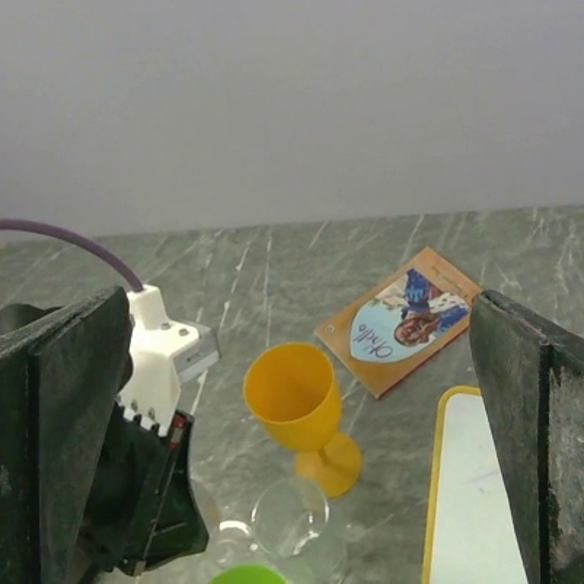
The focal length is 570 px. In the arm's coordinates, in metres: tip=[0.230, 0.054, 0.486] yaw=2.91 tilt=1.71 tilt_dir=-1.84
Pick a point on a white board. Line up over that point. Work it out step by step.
White board: pixel (471, 529)
Going straight down, the gripper lands: below the image
Offset right in the image ~ 0.034 m
Offset up in the image ~ 0.079 m
Image right, in the arm's axes = (cos(yaw), sin(yaw)) = (cos(2.91), sin(2.91)) = (-0.973, 0.230)
Image up, in the arm's axes = (-sin(yaw), cos(yaw)) = (-0.230, -0.973)
Move = offset right * image right + offset up * image up = 0.034 * (-0.973, 0.230) + 0.079 * (-0.230, -0.973) = (-0.051, -0.069) m
Target = tip + move = (0.230, 0.054) + (-0.051, -0.069) = (0.179, -0.015) m
Length of the move = sqrt((-0.051)**2 + (-0.069)**2) = 0.086 m
Already lined up (within 0.02 m)? 0.086 >= 0.02, so no
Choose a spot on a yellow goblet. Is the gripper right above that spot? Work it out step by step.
Yellow goblet: pixel (289, 388)
Going straight down, the gripper lands: below the image
Offset right in the image ~ -0.115 m
Offset up in the image ~ 0.207 m
Image right, in the arm's axes = (cos(yaw), sin(yaw)) = (cos(2.91), sin(2.91)) = (-0.973, 0.230)
Image up, in the arm's axes = (-sin(yaw), cos(yaw)) = (-0.230, -0.973)
Move = offset right * image right + offset up * image up = -0.115 * (-0.973, 0.230) + 0.207 * (-0.230, -0.973) = (0.064, -0.228) m
Target = tip + move = (0.230, 0.054) + (0.064, -0.228) = (0.294, -0.174) m
Length of the move = sqrt(0.064**2 + (-0.228)**2) = 0.237 m
Lined up (within 0.02 m)? 0.237 >= 0.02, so no
